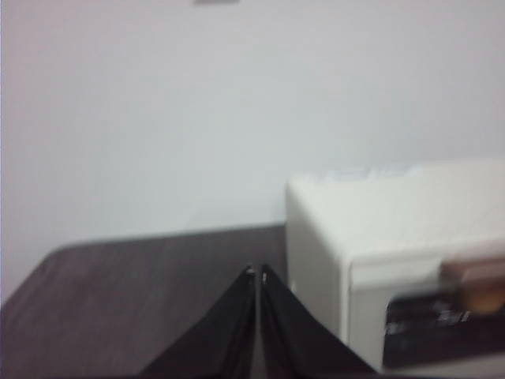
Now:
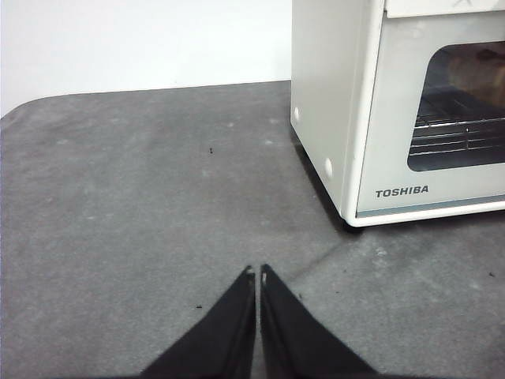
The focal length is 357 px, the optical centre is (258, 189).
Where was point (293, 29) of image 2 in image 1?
[287, 226]
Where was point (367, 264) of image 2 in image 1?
out of view
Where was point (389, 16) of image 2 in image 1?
[353, 290]
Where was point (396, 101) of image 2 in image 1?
[366, 333]
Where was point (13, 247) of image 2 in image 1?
out of view
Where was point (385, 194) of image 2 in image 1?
out of view
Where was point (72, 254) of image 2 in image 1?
out of view
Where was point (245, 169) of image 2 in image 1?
hidden
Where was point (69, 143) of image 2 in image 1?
[96, 304]
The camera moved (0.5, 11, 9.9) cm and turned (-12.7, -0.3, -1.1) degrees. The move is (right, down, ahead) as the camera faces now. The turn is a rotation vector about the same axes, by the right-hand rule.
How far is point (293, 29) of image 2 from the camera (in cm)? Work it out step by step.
Same point in image 1: (287, 226)
Lens distortion: small
Without the rotation = (287, 226) rotated by (12.7, 0.3, 1.1) degrees = (289, 147)
Shift in y = 147 - 29 = 118 px
Pixels from centre = 147 - 189 = -42 px
Depth = (focal length * move down - pixels from centre * move ahead) / shift = (357 * 11 - (-42) * 9.9) / 118 = (3927 - (-415.8)) / 118 = 4342.8 / 118 = 36.8 cm
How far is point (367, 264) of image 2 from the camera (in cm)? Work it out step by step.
Same point in image 1: out of view, so can't triangulate
Estimated depth ≈ 28.2 cm
